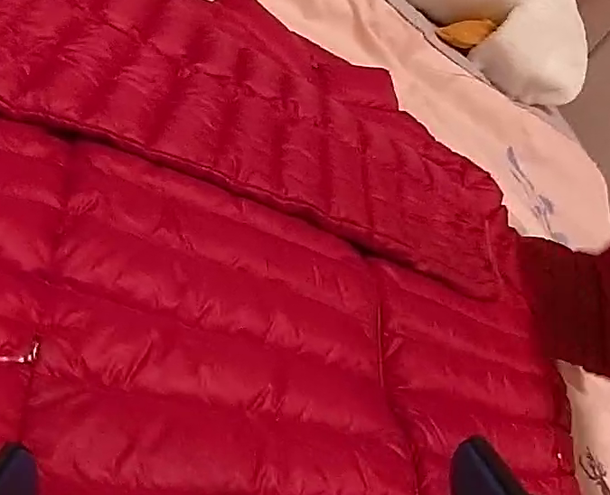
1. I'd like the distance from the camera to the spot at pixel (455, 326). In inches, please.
~13.4 inches
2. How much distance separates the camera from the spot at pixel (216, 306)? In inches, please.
~9.0 inches
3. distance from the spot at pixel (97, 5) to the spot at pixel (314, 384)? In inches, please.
~9.5 inches
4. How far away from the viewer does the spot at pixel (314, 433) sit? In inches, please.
~8.5 inches
